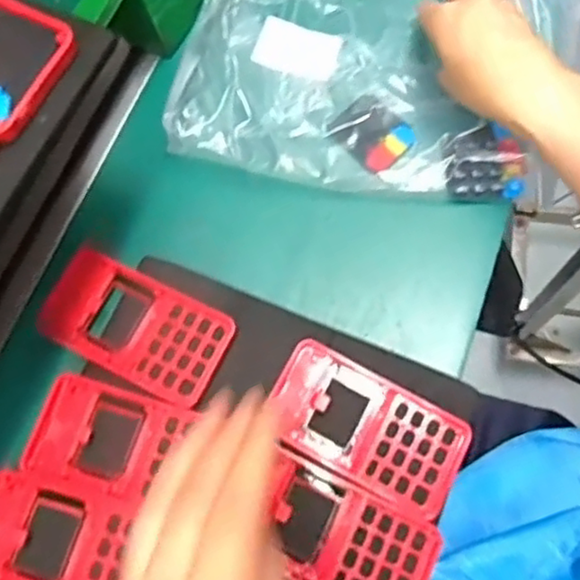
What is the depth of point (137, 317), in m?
0.432
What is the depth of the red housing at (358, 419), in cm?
41.4
